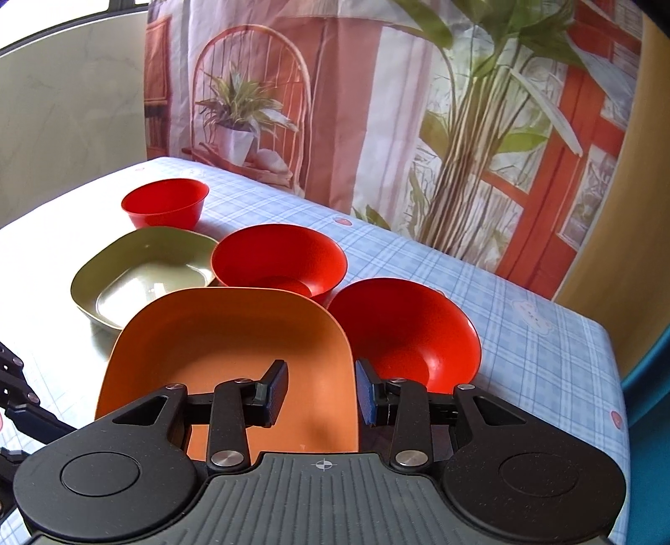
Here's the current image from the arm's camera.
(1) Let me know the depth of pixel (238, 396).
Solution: 8.5 centimetres or so.
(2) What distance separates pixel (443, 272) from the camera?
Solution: 37.3 centimetres from the camera.
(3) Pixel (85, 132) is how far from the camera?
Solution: It's about 83.3 centimetres away.
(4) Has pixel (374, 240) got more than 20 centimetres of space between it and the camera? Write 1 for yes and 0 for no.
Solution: 1
